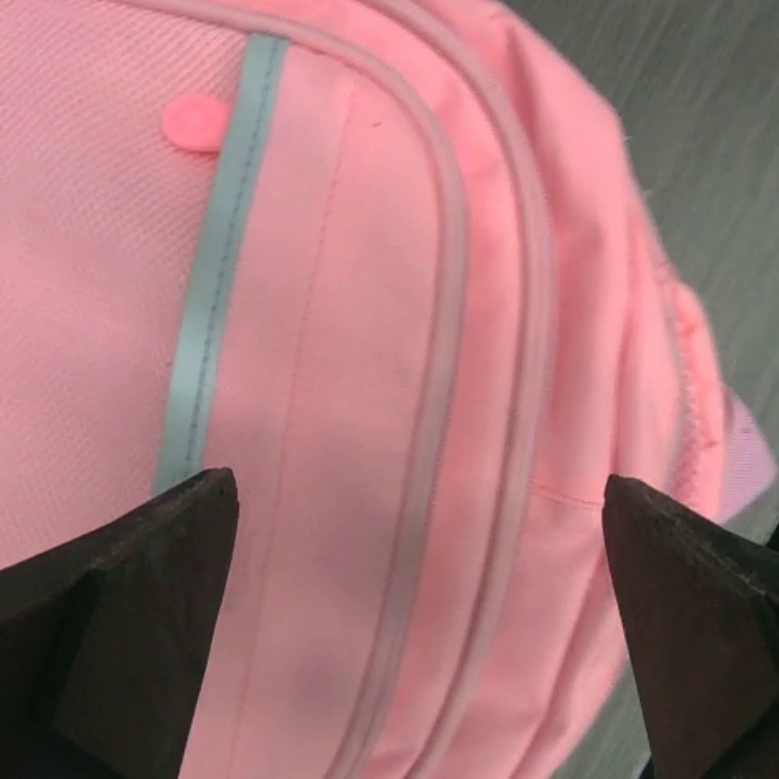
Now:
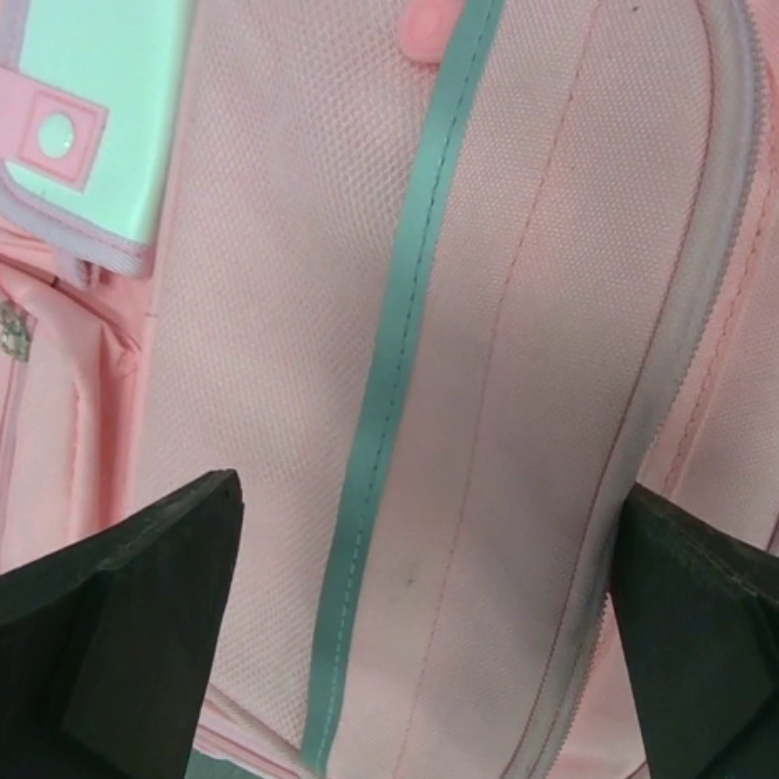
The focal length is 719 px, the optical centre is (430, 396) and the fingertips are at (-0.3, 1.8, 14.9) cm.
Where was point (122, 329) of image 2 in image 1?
out of view
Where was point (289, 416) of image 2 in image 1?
[39, 515]
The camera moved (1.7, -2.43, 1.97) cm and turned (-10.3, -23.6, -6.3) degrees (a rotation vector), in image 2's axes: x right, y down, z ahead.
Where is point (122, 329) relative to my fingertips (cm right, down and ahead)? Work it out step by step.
Same point in image 1: out of view, so can't triangulate
Estimated depth ≈ 22.1 cm
Right of the camera = (x - centre x) * depth / focal length = (122 - 430) * 22.1 / 719 = -9.5 cm
Down from the camera = (y - centre y) * depth / focal length = (329 - 396) * 22.1 / 719 = -2.1 cm
From the fingertips = (right, down, depth) - fingertips = (-9.5, -2.1, 22.1) - (-0.3, 1.8, 14.9) = (-9.2, -3.9, 7.2) cm
If I closed now, would that point be between the fingertips? no
